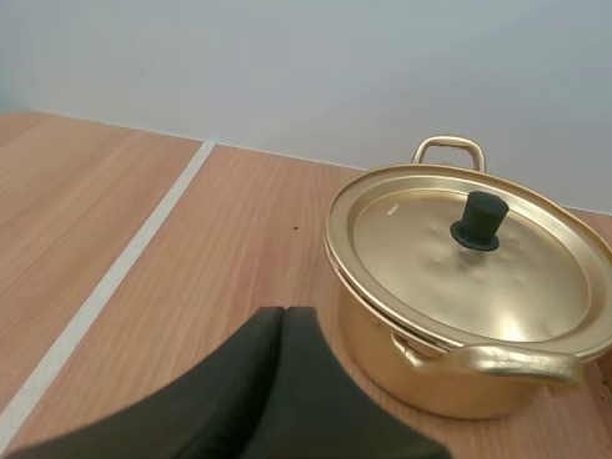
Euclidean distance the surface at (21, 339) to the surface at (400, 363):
7.9 inches.
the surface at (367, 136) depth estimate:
18.1 inches.
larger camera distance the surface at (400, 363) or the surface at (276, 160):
The surface at (276, 160).
